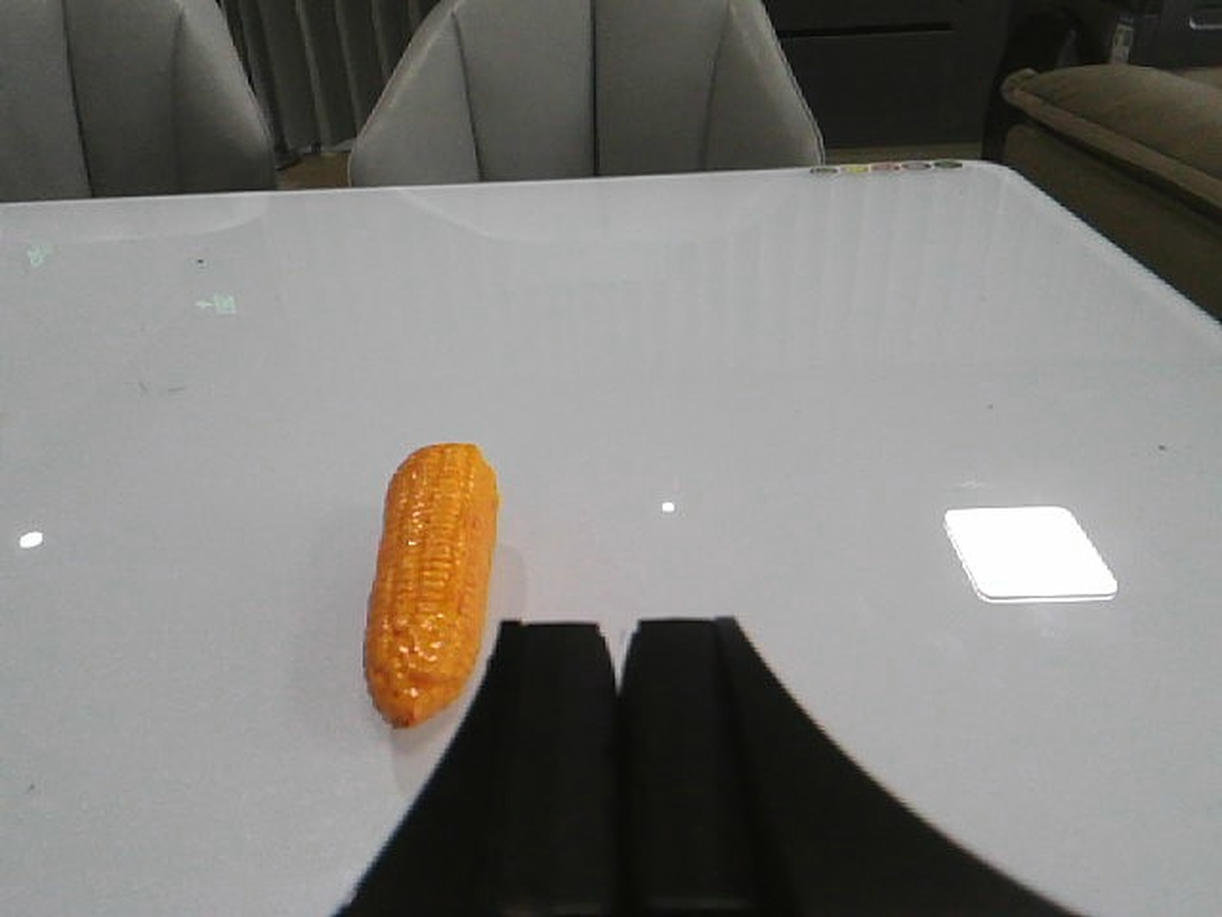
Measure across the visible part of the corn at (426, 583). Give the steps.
True size: about 3.9 cm
Edge pixels: (374, 577), (486, 591)
Size in pixels = sqrt((486 - 374)^2 + (591 - 577)^2) = 113 px
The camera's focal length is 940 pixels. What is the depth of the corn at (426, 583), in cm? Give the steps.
Distance = focal length * true size / size in pixels = 940 * 3.9 / 113 = 32.4 cm
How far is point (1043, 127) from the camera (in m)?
1.315
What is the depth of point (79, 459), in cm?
47.4
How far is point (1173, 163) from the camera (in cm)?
105.4
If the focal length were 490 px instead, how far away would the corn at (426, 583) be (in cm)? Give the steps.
Distance = focal length * true size / size in pixels = 490 * 3.9 / 113 = 16.9 cm
